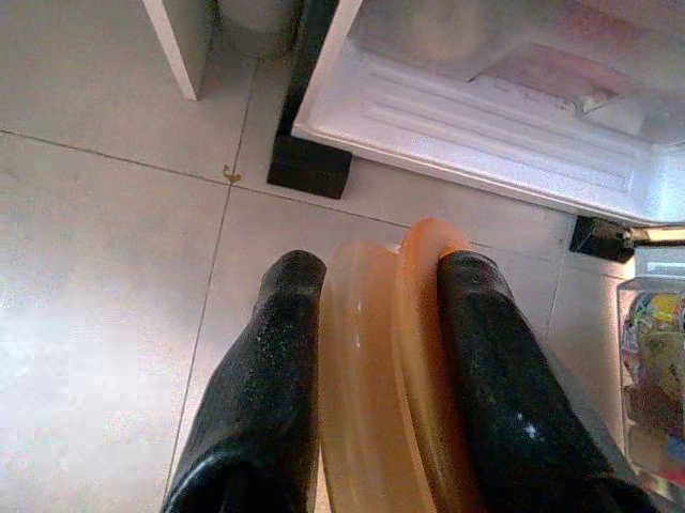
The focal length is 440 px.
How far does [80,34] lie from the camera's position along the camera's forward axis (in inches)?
22.19

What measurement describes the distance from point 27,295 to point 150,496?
304 millimetres

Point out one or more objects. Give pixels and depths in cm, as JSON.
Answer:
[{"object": "translucent orange round lid", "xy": [398, 374], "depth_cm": 7.2}]

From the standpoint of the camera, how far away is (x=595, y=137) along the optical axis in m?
0.618

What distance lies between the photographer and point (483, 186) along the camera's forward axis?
2.086ft

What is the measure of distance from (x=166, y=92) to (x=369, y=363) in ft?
2.007

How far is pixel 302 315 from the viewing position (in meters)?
0.075

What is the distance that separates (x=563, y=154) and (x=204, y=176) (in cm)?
49.8

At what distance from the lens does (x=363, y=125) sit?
550 millimetres

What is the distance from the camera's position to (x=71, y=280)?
55.8 centimetres

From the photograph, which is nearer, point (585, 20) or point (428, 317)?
point (428, 317)

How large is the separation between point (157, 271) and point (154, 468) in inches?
10.23

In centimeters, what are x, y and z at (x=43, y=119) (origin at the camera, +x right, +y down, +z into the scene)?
(-38.2, -17.2, 55.3)

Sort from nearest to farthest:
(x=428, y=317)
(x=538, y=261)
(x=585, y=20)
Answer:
(x=428, y=317), (x=585, y=20), (x=538, y=261)

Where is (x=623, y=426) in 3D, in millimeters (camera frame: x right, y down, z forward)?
(463, 286, 717)

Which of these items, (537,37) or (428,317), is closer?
(428,317)

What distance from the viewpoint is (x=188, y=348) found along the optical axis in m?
0.585

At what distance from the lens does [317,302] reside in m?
0.083
